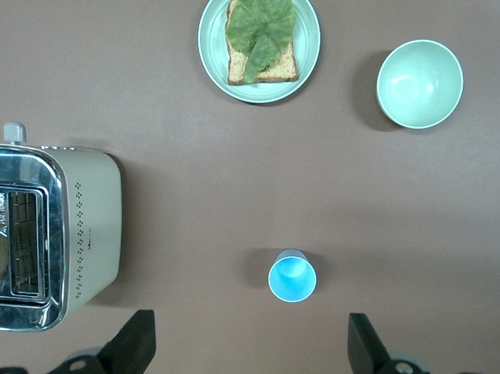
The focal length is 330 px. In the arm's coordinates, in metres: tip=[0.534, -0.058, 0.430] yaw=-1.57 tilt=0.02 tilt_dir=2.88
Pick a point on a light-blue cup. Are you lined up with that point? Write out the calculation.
Light-blue cup: at (291, 275)
Going straight down, the gripper lands at: (268, 215)
Error right in the image ~ 0.040 m
Error up in the image ~ -0.109 m
Image right, in the arm's axes = (cos(yaw), sin(yaw)) = (cos(-1.57), sin(-1.57)) = (0.001, -1.000)
Image up, in the arm's axes = (-sin(yaw), cos(yaw)) = (1.000, 0.001)
Move = error right * image right + error up * image up = 0.040 * (0.001, -1.000) + (-0.109) * (1.000, 0.001) = (-0.109, -0.040) m
Target = tip + move = (0.534, -0.058) + (-0.109, -0.040) = (0.425, -0.098) m
Length of the move = sqrt((-0.109)**2 + (-0.040)**2) = 0.116 m
Lined up (within 0.02 m)? 0.116 >= 0.02, so no
